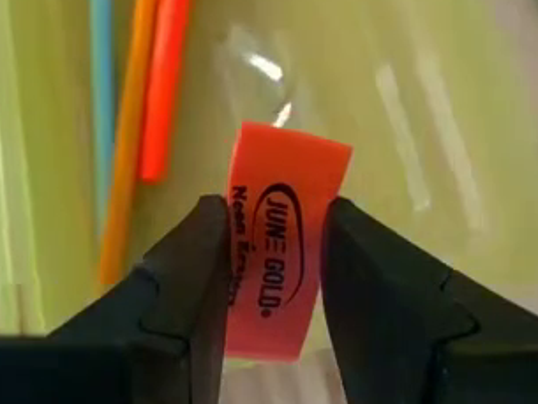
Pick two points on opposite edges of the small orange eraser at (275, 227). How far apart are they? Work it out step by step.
Actual span ≈ 4.1 cm
Endpoints: (246, 359), (297, 131)
Apparent span = sqrt((297 - 246)^2 + (359 - 131)^2) = 234 px
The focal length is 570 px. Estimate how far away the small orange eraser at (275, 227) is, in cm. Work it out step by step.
Distance from the camera = focal length * actual span / apparent span = 570 * 4.1 / 234 = 10.0 cm
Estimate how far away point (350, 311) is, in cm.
8.7
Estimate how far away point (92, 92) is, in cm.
19.4
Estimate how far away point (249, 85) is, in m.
0.203
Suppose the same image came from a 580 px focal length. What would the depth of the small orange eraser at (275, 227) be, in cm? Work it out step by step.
Distance from the camera = focal length * actual span / apparent span = 580 * 4.1 / 234 = 10.2 cm
